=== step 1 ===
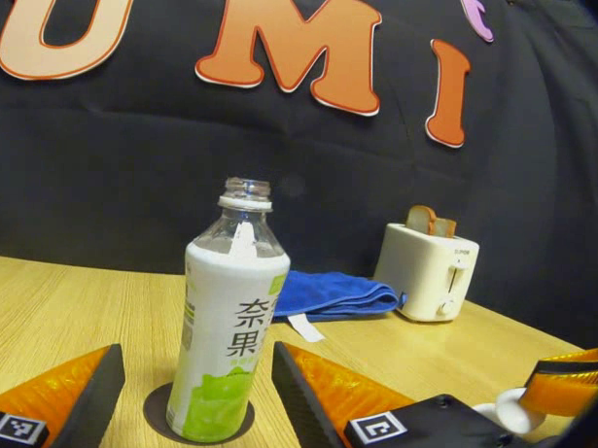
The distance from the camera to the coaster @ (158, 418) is 0.177 m.
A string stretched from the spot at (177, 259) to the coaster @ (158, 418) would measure 0.358 m.
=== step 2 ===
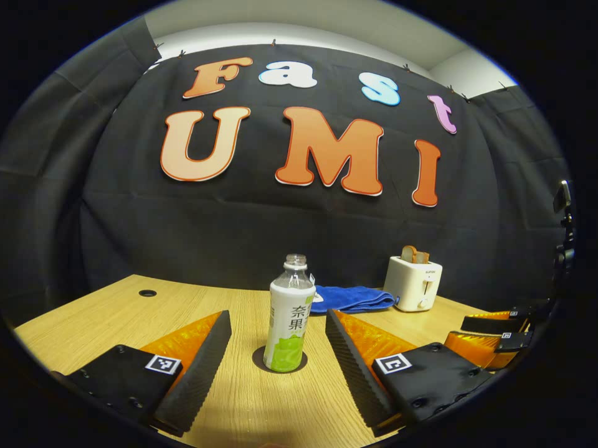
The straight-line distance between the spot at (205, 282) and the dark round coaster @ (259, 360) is 0.397 m.
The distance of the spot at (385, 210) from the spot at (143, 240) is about 0.818 m.
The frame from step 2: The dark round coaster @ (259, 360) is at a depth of 0.245 m.
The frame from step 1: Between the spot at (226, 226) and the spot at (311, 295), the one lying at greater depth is the spot at (311, 295).
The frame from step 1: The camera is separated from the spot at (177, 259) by 0.501 m.
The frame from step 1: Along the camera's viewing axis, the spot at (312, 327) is 0.416 m out.
